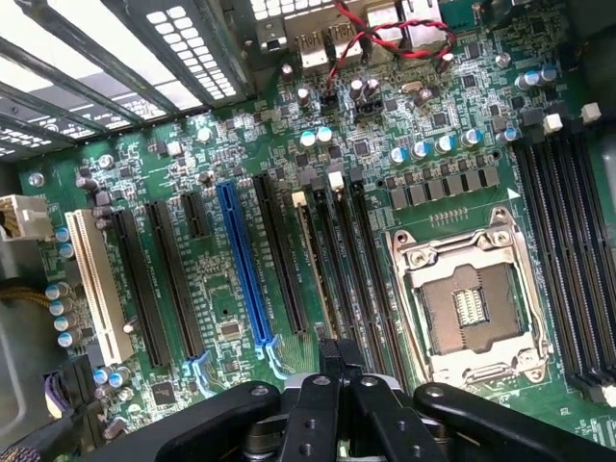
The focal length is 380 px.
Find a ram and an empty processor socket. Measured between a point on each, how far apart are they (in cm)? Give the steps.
Ram: at (314, 269), depth ≈ 21.2 cm
Empty processor socket: at (472, 308), depth ≈ 21.4 cm
Gap across the image ≈ 9.3 cm
Depth gap = 21.4 − 21.2 = 0.2 cm
Straight-line distance = √(gap across the image² + depth gap²) = √(9.3² + 0.2²) = 9.3 cm
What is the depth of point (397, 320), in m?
0.214
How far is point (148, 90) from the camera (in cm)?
17.1
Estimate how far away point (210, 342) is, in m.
0.218
